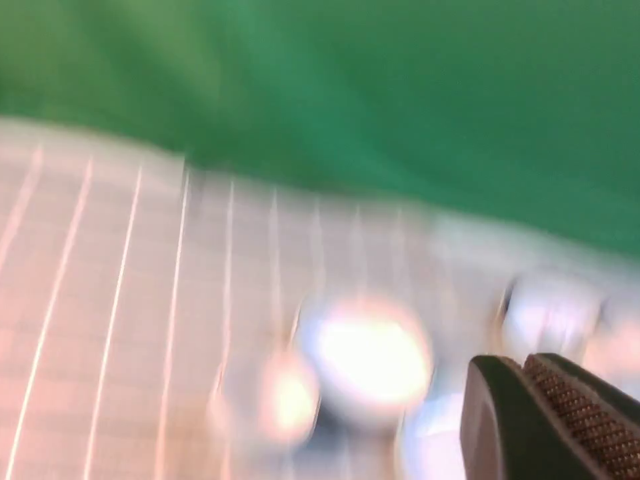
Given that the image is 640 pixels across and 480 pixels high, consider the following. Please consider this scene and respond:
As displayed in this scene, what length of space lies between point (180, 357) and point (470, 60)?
39.4 centimetres

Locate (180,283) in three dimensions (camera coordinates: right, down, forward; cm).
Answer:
(-11.6, 3.6, 49.5)

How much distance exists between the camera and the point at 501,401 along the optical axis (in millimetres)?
100

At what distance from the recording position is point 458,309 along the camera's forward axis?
59.2cm

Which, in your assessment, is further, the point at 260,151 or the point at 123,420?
the point at 260,151

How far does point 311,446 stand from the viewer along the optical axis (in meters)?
0.45

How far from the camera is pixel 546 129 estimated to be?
68.6 centimetres

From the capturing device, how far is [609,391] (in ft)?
0.34

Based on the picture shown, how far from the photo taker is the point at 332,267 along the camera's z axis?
56.7cm

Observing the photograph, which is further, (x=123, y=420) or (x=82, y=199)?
(x=82, y=199)

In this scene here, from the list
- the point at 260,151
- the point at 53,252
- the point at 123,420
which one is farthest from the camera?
the point at 260,151

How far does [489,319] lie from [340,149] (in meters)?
0.24

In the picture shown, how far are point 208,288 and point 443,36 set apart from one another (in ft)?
1.05

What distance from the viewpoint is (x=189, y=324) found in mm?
474

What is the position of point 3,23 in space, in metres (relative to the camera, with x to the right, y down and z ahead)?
(-0.277, -0.191, 0.517)

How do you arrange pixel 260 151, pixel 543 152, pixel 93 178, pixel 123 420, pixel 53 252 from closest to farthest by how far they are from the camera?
pixel 123 420 < pixel 53 252 < pixel 93 178 < pixel 260 151 < pixel 543 152

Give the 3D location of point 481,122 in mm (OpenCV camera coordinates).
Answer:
(175, -128, 670)

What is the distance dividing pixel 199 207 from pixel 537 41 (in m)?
0.35

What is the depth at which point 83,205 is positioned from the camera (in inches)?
20.09

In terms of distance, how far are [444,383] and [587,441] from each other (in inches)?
17.27

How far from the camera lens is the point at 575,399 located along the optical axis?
0.10 meters

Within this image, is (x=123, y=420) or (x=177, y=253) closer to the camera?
(x=123, y=420)

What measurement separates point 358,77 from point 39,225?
33.1 centimetres
